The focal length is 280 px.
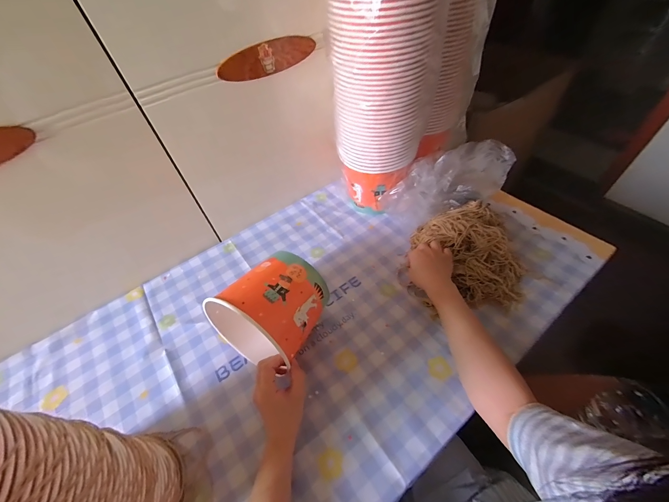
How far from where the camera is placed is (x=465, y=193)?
61.4 cm

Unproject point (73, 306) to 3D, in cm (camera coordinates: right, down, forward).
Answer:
(-58.2, 12.3, 62.7)

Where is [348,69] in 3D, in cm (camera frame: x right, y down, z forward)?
(2.2, -29.0, 45.2)

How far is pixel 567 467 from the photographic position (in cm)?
27.3

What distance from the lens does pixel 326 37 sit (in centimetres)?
47.0

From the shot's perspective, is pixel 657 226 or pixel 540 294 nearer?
pixel 540 294

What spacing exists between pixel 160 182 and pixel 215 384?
0.594m

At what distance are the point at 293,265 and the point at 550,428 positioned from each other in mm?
372

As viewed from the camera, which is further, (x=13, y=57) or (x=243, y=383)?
(x=13, y=57)

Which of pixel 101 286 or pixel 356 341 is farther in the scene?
pixel 101 286

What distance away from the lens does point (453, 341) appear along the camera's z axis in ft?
1.421

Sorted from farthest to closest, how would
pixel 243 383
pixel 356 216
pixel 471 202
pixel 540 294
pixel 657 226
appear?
pixel 657 226
pixel 356 216
pixel 471 202
pixel 540 294
pixel 243 383

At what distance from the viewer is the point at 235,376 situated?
471mm

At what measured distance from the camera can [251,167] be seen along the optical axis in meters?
0.661

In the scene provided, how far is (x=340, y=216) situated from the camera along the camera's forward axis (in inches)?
27.28

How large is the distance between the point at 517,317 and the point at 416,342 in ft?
0.622

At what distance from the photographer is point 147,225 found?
0.767 metres

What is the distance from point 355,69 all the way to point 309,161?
12.48 inches

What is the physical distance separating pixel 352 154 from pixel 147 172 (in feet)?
1.877

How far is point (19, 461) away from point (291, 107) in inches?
27.31

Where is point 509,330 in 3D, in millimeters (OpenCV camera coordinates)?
(305, 139, 490)

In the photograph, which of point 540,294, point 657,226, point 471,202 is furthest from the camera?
point 657,226

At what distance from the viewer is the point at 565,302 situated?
517 mm
